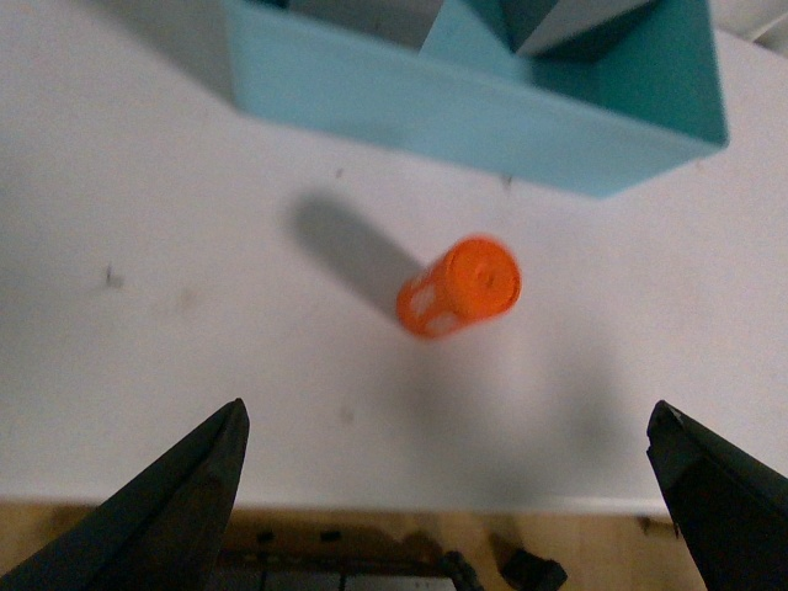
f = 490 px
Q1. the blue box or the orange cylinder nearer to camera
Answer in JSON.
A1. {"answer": "orange cylinder"}

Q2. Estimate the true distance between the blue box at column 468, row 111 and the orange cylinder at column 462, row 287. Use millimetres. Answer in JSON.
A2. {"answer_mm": 116}

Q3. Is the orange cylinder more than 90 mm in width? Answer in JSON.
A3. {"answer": false}

